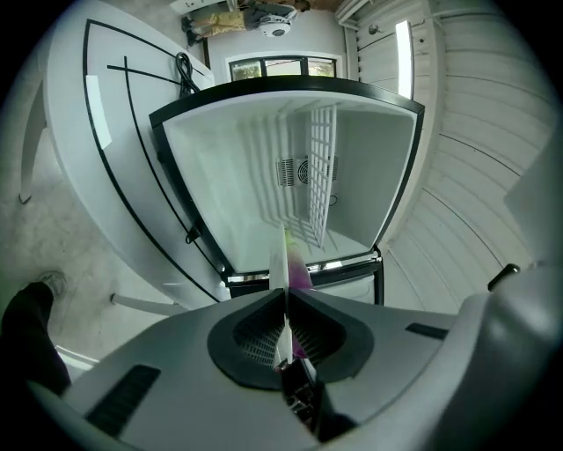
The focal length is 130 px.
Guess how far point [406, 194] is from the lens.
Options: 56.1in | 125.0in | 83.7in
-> 56.1in
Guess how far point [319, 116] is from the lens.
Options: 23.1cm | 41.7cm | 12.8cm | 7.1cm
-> 23.1cm
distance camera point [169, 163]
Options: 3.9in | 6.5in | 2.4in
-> 6.5in
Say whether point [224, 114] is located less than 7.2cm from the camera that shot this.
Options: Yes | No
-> No
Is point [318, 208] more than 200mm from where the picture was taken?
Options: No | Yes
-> Yes
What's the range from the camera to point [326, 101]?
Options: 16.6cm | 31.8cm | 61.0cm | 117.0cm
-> 16.6cm
